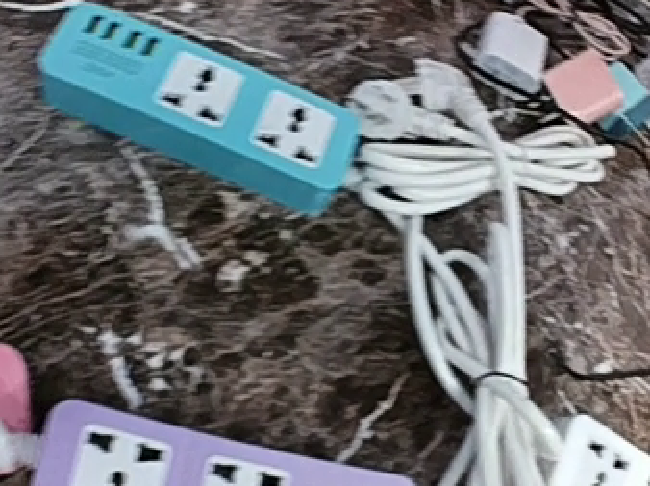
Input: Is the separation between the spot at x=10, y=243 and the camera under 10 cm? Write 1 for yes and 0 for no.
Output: 0
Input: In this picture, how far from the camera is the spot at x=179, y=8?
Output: I'd estimate 35.6 cm.
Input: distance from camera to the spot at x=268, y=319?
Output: Looks like 31.1 cm.
